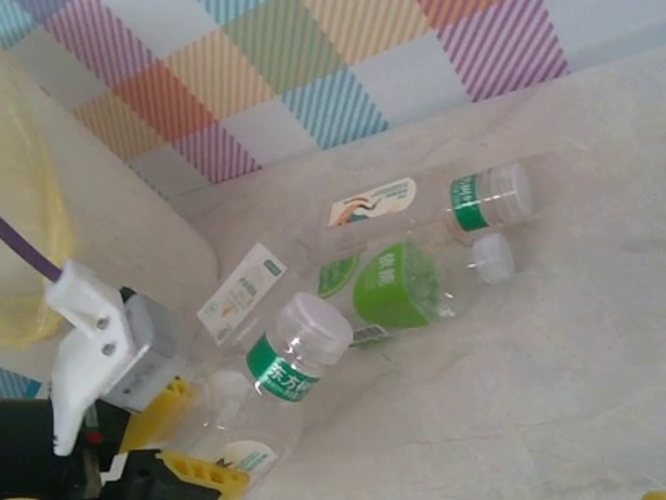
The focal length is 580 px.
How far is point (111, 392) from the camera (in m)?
0.26
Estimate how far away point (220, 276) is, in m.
0.63
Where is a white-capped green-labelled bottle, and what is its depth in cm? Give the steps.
Position in the image: (242, 426)
Endpoints: (218, 463), (309, 294)
Size in pixels = sqrt((309 - 218)**2 + (463 - 294)**2) = 192 px
Actual size ~ 10.3 cm
Depth = focal length * actual size / size in pixels = 580 * 10.3 / 192 = 31.1 cm
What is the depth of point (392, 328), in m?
0.42
